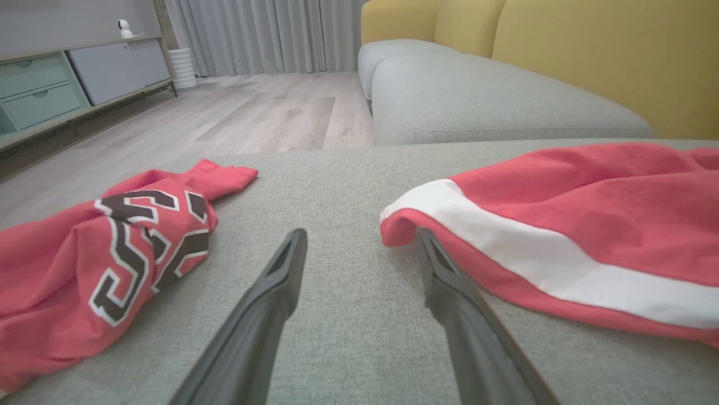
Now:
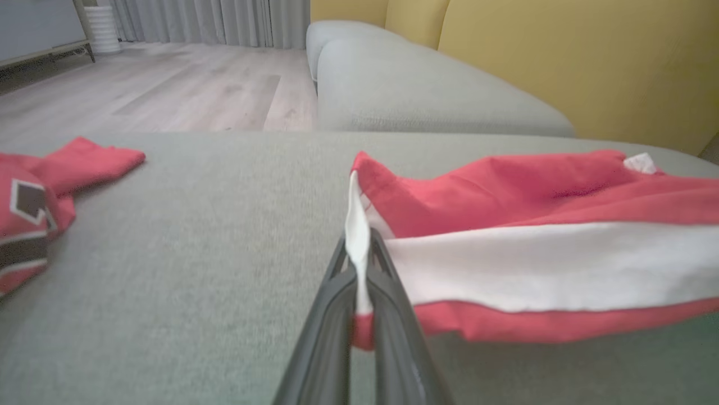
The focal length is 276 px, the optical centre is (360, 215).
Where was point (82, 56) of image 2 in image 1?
[167, 92]
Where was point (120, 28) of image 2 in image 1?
[196, 66]
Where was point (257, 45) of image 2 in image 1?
[312, 70]
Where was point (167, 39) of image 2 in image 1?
[235, 72]
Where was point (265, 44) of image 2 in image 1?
[319, 69]
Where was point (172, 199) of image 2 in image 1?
[288, 206]
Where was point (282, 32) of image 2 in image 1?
[334, 57]
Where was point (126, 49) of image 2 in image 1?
[202, 84]
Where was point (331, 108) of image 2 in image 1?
[392, 124]
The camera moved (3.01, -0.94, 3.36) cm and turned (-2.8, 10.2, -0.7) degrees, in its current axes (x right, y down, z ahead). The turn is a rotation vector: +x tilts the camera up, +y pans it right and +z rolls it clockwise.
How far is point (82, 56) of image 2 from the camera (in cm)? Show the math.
In image 1: (167, 92)
Lens distortion: too large to triangulate
Estimated depth ≈ 212.3 cm
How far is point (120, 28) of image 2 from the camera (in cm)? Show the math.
In image 1: (196, 66)
Lens distortion: too large to triangulate
Estimated depth ≈ 270.0 cm
